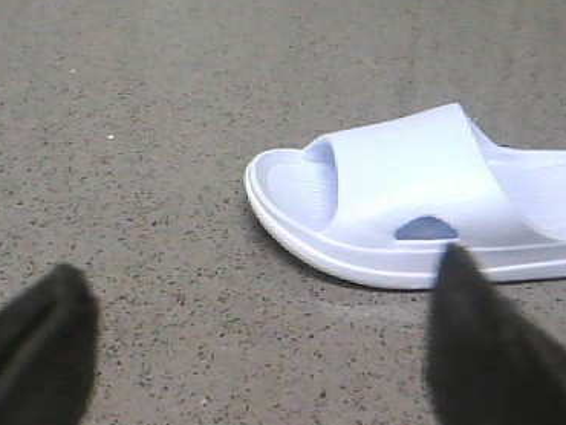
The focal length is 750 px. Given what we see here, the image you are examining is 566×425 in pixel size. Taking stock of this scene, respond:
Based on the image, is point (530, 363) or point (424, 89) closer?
point (530, 363)

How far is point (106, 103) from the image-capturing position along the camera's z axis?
0.526 meters

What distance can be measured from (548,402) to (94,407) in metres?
0.260

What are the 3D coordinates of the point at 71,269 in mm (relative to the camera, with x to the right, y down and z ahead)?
(-31, 8, 109)

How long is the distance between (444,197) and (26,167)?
25.3 centimetres

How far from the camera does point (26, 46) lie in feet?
1.957

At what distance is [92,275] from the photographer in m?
0.380

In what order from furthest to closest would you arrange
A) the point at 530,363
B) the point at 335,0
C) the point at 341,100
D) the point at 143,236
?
the point at 335,0 > the point at 341,100 > the point at 143,236 > the point at 530,363

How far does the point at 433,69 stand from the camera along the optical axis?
0.588m

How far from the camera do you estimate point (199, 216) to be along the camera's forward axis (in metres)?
0.423

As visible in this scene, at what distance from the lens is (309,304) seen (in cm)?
36.8

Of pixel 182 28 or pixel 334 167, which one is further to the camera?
pixel 182 28

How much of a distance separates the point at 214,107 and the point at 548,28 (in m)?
0.332

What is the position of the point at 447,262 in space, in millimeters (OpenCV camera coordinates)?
(25, 8, 117)

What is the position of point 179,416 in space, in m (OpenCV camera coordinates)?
(-0.042, 0.083, 0.314)

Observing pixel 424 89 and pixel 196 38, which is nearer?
pixel 424 89

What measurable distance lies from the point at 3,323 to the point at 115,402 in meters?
0.237

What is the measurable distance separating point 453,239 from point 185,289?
0.134 m

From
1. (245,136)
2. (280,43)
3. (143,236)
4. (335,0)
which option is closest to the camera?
(143,236)

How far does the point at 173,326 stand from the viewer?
35.4 centimetres

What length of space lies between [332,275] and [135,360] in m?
0.108

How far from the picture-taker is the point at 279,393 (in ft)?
1.066

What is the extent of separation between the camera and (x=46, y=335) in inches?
3.72
